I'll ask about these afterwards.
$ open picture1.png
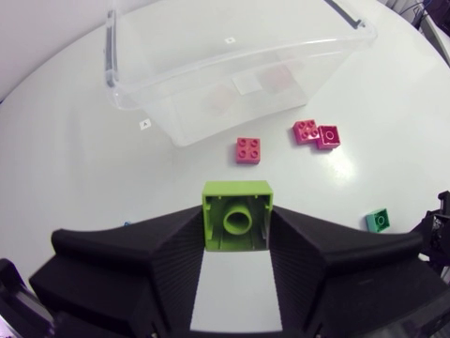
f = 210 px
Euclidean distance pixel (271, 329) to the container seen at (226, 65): 12.9 inches
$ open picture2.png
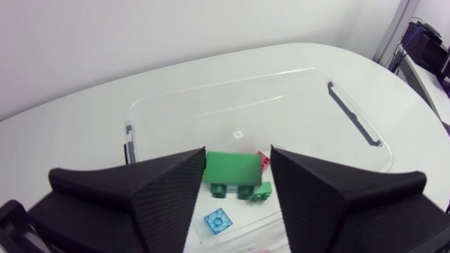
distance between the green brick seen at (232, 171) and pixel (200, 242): 9.3 inches
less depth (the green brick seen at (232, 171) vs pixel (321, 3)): the green brick seen at (232, 171)
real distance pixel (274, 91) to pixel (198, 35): 13.0 inches
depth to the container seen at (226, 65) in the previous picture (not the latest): 5.5 inches
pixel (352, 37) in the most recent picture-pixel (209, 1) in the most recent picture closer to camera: pixel (209, 1) in the most recent picture
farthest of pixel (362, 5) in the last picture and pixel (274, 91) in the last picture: pixel (362, 5) in the last picture
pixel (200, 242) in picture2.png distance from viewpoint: 11.1 inches
